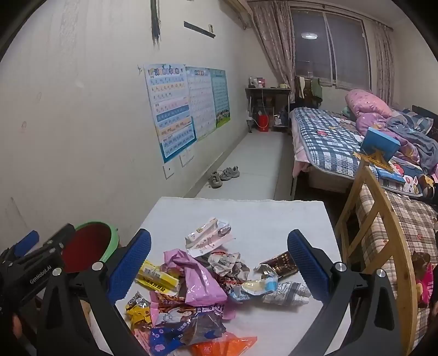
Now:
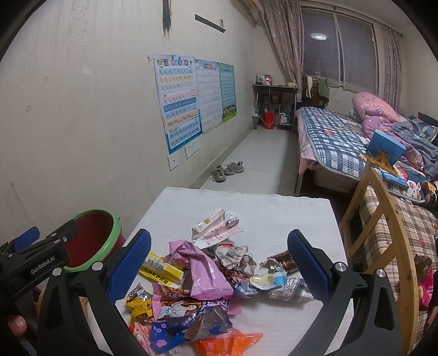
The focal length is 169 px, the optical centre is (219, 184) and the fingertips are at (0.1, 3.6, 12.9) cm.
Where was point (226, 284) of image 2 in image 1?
[220, 290]
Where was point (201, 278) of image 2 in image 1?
[194, 285]
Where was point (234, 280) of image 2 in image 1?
[227, 286]
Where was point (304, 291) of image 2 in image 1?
[297, 295]
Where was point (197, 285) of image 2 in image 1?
[191, 292]
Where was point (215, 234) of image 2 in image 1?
[208, 242]
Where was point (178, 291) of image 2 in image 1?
[174, 298]
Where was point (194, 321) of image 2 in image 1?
[188, 326]
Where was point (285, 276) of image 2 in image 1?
[277, 281]
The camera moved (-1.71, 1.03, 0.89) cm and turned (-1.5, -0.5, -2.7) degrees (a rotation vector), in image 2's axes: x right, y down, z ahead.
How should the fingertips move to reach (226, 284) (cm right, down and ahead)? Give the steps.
Match in image 1: (220, 290)
Lens distortion: too large to triangulate
Depth by eye ≈ 24.0 cm
Right of the camera ≈ 1.2 cm
Down from the camera ≈ 16.3 cm
From the fingertips = (right, down, depth) - fingertips = (1.2, 16.3, 24.0) - (0.1, 3.6, 12.9) = (1.1, 12.7, 11.1) cm
Would closing now pinch that exact spot? no
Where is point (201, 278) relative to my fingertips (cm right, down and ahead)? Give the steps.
Match in image 1: (194, 285)
Lens distortion: too large to triangulate
Depth by eye ≈ 23.8 cm
Right of the camera ≈ -2.9 cm
Down from the camera ≈ 14.9 cm
From the fingertips = (right, down, depth) - fingertips = (-2.9, 14.9, 23.8) - (0.1, 3.6, 12.9) = (-3.0, 11.3, 10.9) cm
Would closing now pinch that exact spot? no
